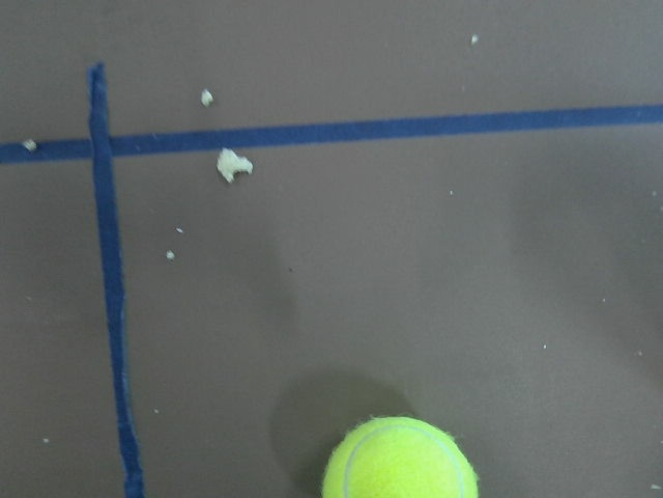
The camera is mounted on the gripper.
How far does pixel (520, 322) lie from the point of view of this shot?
252 millimetres
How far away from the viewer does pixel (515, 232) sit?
249 millimetres
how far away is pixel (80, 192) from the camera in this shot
230 millimetres
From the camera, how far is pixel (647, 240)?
255 millimetres
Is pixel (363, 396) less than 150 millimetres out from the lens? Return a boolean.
False
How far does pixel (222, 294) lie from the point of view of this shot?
239 millimetres
